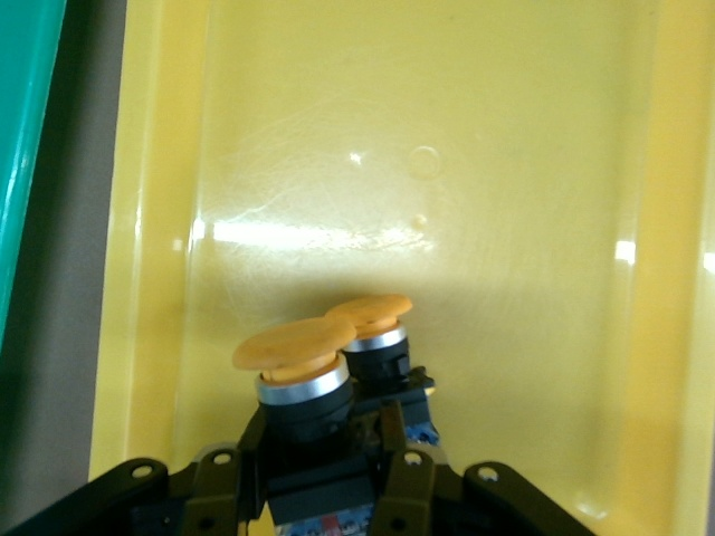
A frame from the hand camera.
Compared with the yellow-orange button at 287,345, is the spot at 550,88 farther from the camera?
Yep.
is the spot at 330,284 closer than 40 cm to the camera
Yep.
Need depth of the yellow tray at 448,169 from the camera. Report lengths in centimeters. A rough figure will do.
It's about 21 cm away.
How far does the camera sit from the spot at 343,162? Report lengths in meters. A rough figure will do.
Its depth is about 0.21 m.
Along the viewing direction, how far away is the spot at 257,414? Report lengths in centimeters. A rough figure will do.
Maybe 14 cm.
